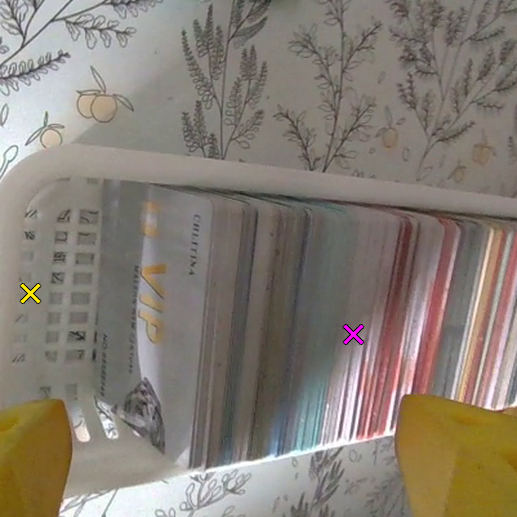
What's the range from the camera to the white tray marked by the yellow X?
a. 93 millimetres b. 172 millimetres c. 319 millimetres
b. 172 millimetres
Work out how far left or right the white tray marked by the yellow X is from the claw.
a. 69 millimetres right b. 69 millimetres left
b. 69 millimetres left
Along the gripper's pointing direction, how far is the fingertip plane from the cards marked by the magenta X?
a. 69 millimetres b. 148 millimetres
a. 69 millimetres
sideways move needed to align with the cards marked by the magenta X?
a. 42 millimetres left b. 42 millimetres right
b. 42 millimetres right
